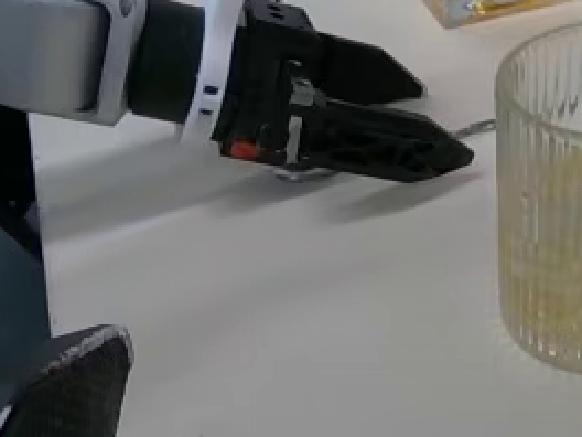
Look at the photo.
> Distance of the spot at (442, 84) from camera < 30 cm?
No
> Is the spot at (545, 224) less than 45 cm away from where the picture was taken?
Yes
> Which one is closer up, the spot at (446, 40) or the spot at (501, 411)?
The spot at (501, 411) is nearer.
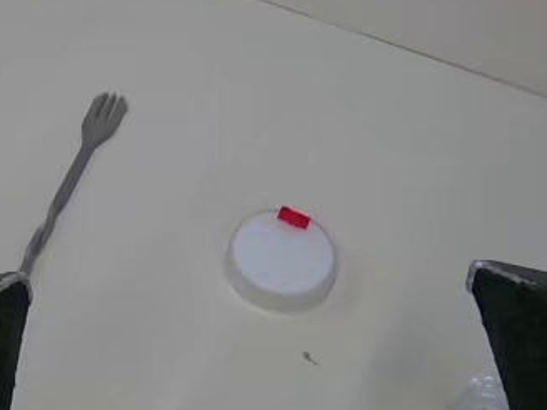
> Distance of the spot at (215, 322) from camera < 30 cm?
Yes
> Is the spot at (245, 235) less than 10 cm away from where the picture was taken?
No
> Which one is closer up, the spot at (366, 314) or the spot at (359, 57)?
The spot at (366, 314) is nearer.
